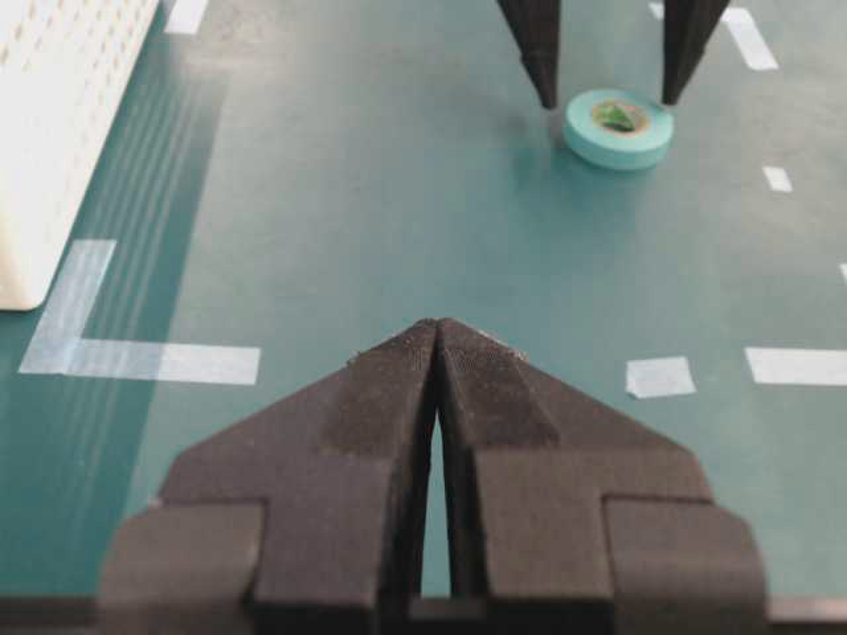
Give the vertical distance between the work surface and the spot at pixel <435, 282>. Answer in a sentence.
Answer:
Its height is 0.0 cm.
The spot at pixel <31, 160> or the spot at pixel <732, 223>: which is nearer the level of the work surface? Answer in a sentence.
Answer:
It's the spot at pixel <732, 223>.
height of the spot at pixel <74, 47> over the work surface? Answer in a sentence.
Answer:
It's 6.5 cm up.
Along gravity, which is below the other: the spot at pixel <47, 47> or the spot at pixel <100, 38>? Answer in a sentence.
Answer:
The spot at pixel <100, 38> is lower.
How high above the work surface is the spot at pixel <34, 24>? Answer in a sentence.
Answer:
It's 9.7 cm up.
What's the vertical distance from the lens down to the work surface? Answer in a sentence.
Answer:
The camera is at 26.0 cm.
